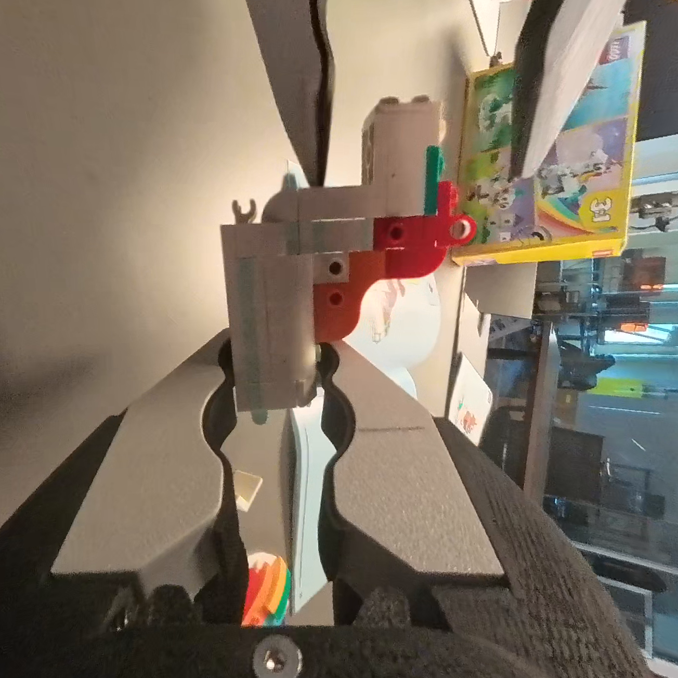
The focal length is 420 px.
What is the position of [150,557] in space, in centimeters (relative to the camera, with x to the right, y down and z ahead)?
(-3.0, 3.4, 5.9)

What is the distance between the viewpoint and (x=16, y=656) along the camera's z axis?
45 mm

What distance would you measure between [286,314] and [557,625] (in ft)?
0.259

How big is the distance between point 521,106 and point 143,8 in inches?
5.10

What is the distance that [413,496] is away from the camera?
76 millimetres

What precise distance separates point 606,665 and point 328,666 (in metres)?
0.036

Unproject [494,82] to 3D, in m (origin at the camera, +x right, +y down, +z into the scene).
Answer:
(0.150, -0.254, 0.473)

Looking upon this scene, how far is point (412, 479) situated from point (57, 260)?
0.383 feet

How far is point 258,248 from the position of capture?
10.5 centimetres

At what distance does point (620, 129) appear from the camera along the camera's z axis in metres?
0.418

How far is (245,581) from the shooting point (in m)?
0.186

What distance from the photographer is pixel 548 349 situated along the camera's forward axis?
2273mm

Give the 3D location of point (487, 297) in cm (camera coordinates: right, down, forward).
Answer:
(18.8, -4.9, 59.1)

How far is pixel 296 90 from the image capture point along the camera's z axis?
0.330 feet

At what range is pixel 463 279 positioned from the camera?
0.517 m

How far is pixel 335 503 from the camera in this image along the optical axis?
73 mm

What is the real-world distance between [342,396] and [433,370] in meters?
0.351

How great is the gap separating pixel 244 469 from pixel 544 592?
15.2 cm
